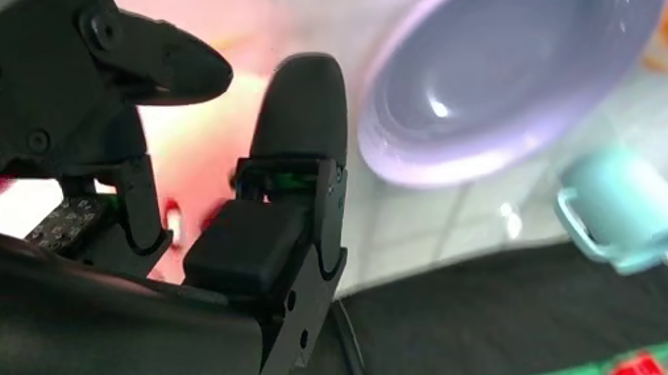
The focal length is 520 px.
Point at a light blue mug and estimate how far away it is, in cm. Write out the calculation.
Pixel: (629, 217)
Endpoints: (574, 163), (666, 259)
Apparent size = √((666 - 574)² + (259 - 163)²) = 133 px
True size ≈ 11.2 cm
Depth = focal length · true size / apparent size = 520 · 11.2 / 133 = 43.8 cm
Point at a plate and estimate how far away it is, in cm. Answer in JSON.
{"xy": [510, 54], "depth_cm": 33.2}
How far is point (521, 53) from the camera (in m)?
0.333
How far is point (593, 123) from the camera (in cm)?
44.0
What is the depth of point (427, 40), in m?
0.298
